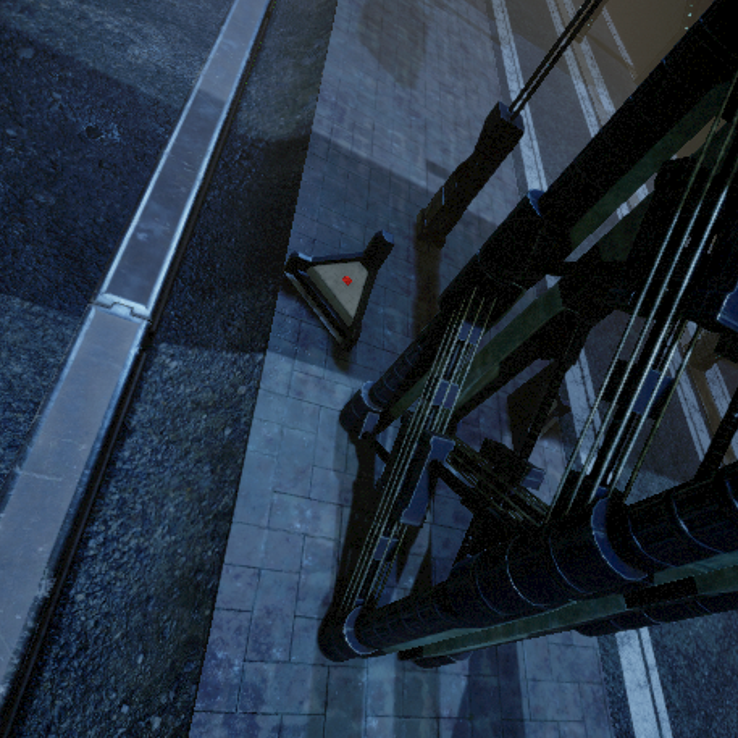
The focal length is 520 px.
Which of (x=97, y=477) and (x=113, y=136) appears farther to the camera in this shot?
(x=113, y=136)

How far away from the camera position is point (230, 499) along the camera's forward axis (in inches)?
222

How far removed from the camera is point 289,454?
6061 millimetres

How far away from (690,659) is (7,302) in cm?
1047

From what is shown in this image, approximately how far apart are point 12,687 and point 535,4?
27.3 m

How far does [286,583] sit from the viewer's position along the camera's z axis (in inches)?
207

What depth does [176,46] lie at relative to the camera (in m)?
11.1

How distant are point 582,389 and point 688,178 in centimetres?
718

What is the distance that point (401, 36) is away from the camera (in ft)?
45.4

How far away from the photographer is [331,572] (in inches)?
217

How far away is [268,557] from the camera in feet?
17.5

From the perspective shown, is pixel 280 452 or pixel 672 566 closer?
pixel 672 566

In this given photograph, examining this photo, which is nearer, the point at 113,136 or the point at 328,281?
the point at 328,281

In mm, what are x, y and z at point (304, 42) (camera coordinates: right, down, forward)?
(-1435, -7518, 12657)

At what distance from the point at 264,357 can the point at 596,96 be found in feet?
63.3

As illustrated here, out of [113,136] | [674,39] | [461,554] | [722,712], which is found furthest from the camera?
[674,39]

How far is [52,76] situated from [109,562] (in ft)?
26.1

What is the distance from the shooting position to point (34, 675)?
4.92 m

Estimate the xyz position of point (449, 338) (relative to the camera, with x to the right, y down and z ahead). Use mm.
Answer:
(736, -261, 4606)

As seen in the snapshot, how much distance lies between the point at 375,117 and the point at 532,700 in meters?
10.7

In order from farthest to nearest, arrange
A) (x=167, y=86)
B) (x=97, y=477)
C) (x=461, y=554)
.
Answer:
(x=167, y=86), (x=97, y=477), (x=461, y=554)

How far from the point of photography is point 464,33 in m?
16.2

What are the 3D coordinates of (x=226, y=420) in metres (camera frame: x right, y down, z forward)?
(-1.70, 0.65, 6.43)
